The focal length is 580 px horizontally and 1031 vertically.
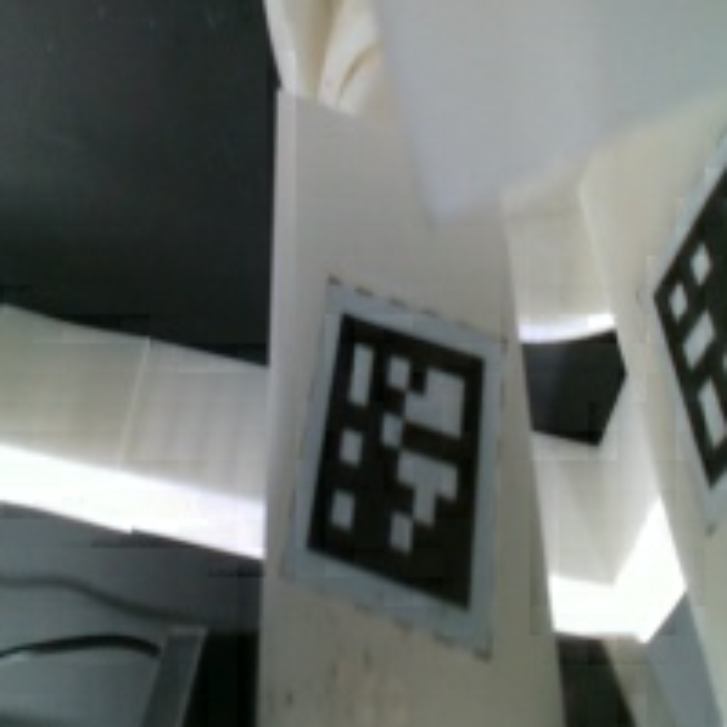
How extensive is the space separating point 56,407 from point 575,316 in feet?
0.506

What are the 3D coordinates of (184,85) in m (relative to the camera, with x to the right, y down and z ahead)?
(-0.046, -0.040, 0.150)

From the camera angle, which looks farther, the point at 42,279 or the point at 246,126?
the point at 42,279

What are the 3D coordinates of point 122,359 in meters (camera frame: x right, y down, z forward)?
(-0.080, -0.001, 0.190)

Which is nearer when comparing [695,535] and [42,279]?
[695,535]

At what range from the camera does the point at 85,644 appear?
1.018ft

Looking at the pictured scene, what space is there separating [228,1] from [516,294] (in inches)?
3.23

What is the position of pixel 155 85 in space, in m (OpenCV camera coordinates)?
(-0.054, -0.041, 0.151)

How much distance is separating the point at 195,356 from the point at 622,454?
13.7cm

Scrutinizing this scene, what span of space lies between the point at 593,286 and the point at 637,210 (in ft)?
0.129

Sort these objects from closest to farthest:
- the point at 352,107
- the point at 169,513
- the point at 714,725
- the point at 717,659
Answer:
the point at 717,659
the point at 352,107
the point at 169,513
the point at 714,725

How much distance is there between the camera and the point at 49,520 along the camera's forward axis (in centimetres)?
25.7

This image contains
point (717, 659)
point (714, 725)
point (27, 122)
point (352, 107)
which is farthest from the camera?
point (714, 725)

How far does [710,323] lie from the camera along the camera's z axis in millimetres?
86

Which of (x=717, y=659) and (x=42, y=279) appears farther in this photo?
(x=42, y=279)

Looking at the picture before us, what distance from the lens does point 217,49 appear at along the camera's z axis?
144mm

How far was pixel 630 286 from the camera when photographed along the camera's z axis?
0.107 metres

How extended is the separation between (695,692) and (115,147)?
0.271 meters

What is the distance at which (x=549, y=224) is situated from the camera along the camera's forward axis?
0.479ft

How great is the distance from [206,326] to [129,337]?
27 mm

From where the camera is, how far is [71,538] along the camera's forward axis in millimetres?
262

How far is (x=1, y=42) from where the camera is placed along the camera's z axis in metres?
0.150

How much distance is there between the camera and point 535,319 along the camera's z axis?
0.475 feet
